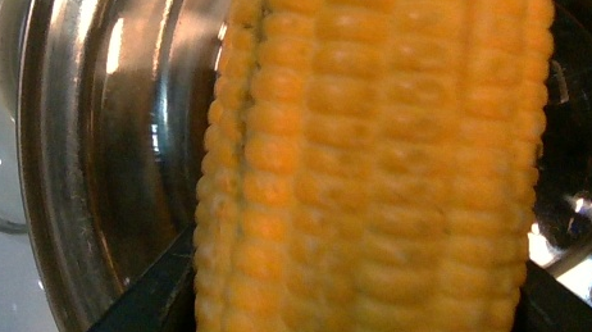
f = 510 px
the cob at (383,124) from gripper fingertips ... 0.04 metres
